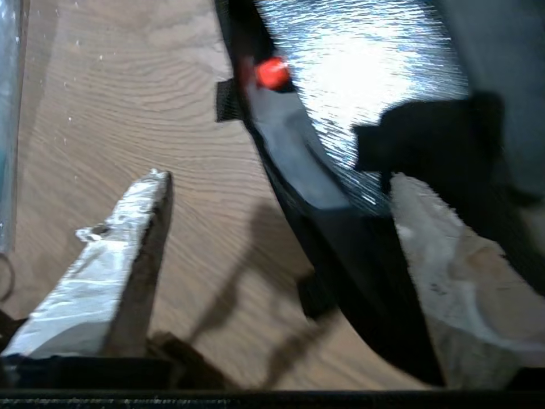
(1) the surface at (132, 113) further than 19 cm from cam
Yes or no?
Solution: yes
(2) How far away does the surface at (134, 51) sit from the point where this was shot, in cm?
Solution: 39.2 cm
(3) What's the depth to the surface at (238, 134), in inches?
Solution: 14.7 in
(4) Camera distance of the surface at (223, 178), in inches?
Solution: 15.3 in
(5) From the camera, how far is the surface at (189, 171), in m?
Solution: 0.398 m
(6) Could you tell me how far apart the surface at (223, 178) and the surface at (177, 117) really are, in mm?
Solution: 84 mm
